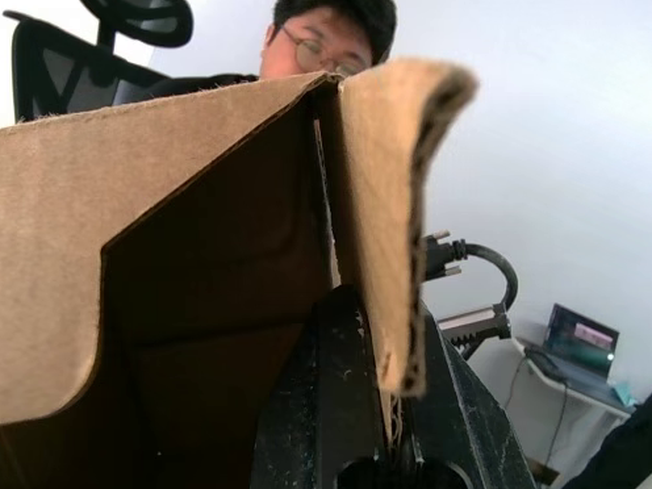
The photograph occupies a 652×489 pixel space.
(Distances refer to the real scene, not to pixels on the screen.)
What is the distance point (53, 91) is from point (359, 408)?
1.11 metres

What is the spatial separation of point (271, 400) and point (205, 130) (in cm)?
3.6

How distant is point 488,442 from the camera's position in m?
0.07

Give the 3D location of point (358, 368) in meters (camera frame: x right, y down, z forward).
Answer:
(0.004, 0.017, 0.070)

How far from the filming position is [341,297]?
3.14 inches

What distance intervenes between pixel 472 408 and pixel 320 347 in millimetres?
22

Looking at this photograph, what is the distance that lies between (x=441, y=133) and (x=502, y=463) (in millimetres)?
40

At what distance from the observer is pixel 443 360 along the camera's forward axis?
0.07 metres

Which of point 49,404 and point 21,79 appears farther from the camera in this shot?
point 21,79

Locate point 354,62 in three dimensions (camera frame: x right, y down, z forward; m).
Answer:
(0.045, -0.295, 0.847)

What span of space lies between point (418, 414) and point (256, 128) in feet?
0.14

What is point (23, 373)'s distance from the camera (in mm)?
56

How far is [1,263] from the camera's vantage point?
6.0 cm

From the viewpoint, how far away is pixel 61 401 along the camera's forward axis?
5.6 cm

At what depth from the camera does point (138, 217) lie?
2.46 inches

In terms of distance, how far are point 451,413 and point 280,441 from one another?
22 millimetres

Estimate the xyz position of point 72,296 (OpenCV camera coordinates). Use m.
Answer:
(-0.029, 0.006, 0.058)

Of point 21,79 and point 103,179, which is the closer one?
point 103,179

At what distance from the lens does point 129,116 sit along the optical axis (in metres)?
0.07

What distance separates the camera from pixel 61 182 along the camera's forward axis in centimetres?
6.3
